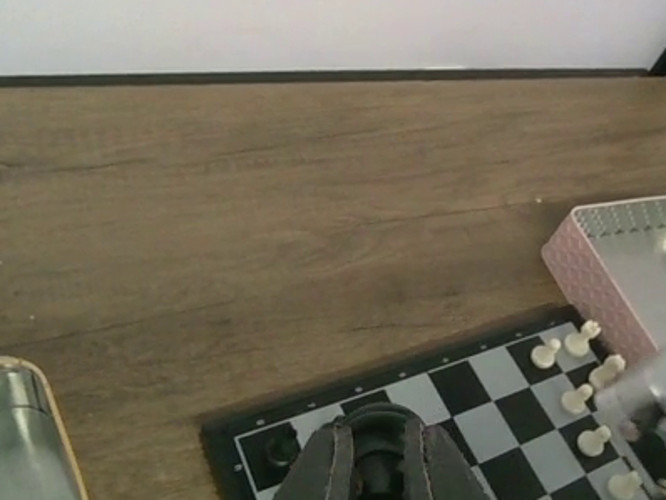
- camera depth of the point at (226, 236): 19 in.
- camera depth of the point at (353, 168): 21 in.
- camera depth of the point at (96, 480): 14 in.
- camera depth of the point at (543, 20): 27 in.
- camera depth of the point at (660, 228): 23 in.
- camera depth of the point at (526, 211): 22 in.
